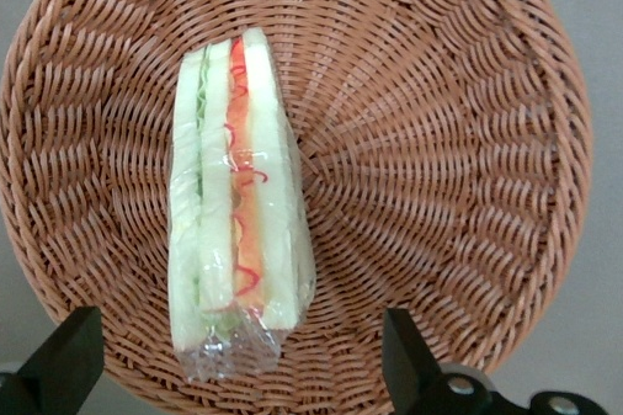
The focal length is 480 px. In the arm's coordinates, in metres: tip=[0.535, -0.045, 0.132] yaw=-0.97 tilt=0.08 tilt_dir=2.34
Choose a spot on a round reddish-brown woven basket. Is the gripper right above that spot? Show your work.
Round reddish-brown woven basket: pixel (464, 46)
Spot straight below the gripper: (249, 304)
Error right in the image ≈ 0.101 m
Error up in the image ≈ 0.096 m
Image right, in the arm's axes = (cos(yaw), sin(yaw)) = (cos(-0.97), sin(-0.97)) = (0.565, -0.825)
Image up, in the arm's axes = (-sin(yaw), cos(yaw)) = (0.825, 0.565)
Move = error right × image right + error up × image up = 0.101 × (0.565, -0.825) + 0.096 × (0.825, 0.565) = (0.136, -0.029) m
Target = tip + move = (0.535, -0.045) + (0.136, -0.029) = (0.671, -0.074) m
Distance to move = √(0.136² + (-0.029)²) = 0.139 m
Lined up (within 0.02 m)? 0.139 ≥ 0.02, so no
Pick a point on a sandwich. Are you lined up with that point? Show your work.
Sandwich: pixel (235, 232)
Spot straight below the gripper: (249, 304)
Error right in the image ≈ -0.007 m
Error up in the image ≈ 0.022 m
Image right, in the arm's axes = (cos(yaw), sin(yaw)) = (cos(-0.97), sin(-0.97)) = (0.565, -0.825)
Image up, in the arm's axes = (-sin(yaw), cos(yaw)) = (0.825, 0.565)
Move = error right × image right + error up × image up = -0.007 × (0.565, -0.825) + 0.022 × (0.825, 0.565) = (0.014, 0.018) m
Target = tip + move = (0.535, -0.045) + (0.014, 0.018) = (0.549, -0.027) m
Distance to move = √(0.014² + 0.018²) = 0.023 m
Lined up (within 0.02 m)? 0.023 ≥ 0.02, so no
